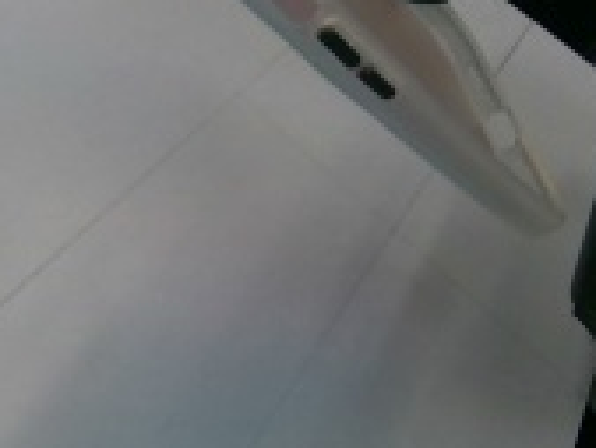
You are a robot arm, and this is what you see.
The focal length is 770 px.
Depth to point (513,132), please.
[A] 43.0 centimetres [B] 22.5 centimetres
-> B
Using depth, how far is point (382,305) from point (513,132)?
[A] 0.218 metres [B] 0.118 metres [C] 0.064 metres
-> B
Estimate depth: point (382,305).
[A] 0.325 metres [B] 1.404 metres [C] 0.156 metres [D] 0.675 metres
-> A
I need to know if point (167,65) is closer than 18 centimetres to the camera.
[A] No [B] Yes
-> A
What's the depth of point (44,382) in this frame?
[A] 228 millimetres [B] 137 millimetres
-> A
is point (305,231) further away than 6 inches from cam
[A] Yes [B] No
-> A
